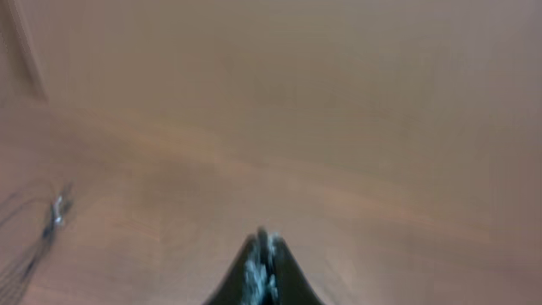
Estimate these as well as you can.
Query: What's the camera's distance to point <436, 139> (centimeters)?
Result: Approximately 58.5 centimeters.
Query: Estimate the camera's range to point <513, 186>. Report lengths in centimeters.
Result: Roughly 62.6 centimeters.
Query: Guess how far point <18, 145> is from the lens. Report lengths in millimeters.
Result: Looks like 527 millimeters.
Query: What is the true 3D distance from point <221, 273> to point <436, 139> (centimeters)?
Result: About 50.1 centimeters.
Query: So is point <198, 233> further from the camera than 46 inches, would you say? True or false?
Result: False.
